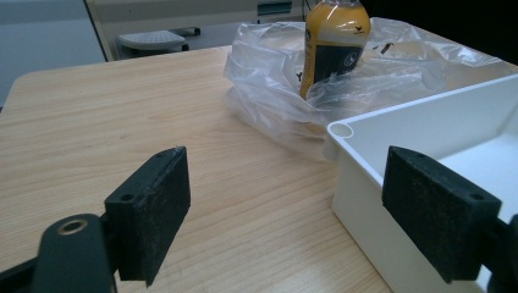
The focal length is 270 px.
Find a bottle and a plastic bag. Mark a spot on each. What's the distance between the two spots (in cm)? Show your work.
Bottle: pixel (337, 21), depth ≈ 21.9 cm
Plastic bag: pixel (414, 65), depth ≈ 22.6 cm
Difference across the image ≈ 7.6 cm
Depth difference = 22.6 − 21.9 = 0.7 cm
Distance = √(difference across the image² + depth difference²) = √(7.6² + 0.7²) = 7.6 cm
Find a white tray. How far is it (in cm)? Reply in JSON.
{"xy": [457, 125], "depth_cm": 26.7}
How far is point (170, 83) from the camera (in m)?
0.387
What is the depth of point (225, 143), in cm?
29.5
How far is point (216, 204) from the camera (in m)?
0.236
